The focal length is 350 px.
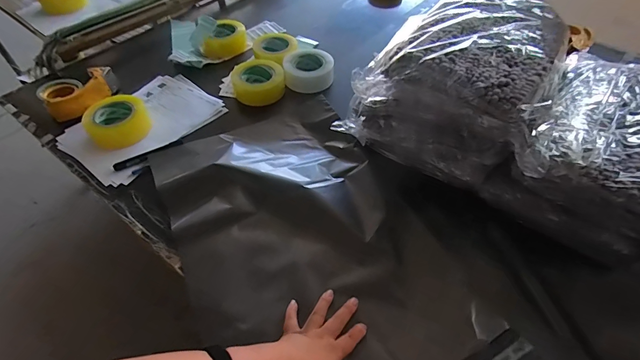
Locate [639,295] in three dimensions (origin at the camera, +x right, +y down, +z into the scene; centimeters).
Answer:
(44.1, 16.0, 47.9)

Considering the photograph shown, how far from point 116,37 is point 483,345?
115.7cm

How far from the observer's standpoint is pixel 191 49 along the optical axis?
966mm

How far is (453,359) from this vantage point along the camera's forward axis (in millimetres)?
461

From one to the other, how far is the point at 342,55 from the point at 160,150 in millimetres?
531

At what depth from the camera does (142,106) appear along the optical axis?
77.0 cm

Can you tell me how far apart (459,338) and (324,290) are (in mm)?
199

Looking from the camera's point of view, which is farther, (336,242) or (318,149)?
(318,149)

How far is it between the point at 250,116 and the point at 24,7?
2.789 ft

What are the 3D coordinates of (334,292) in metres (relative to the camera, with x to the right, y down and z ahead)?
(0.023, 0.174, 0.534)

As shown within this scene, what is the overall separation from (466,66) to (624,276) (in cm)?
37.9

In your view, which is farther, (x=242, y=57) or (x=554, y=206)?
(x=242, y=57)

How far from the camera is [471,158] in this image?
22.52 inches

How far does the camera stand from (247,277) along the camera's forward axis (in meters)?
0.55

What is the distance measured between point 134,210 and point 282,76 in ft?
1.46

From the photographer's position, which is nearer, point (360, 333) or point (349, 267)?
point (360, 333)

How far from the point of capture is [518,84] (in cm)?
50.5

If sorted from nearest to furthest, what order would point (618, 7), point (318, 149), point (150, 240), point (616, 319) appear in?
point (616, 319) → point (150, 240) → point (318, 149) → point (618, 7)

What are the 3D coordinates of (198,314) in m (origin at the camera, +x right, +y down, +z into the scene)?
(-0.187, 0.207, 0.532)

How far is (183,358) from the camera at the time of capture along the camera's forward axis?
346 millimetres

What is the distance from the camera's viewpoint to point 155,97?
832 mm

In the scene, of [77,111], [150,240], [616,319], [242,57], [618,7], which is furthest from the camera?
[618,7]

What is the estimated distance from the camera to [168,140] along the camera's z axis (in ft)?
2.42
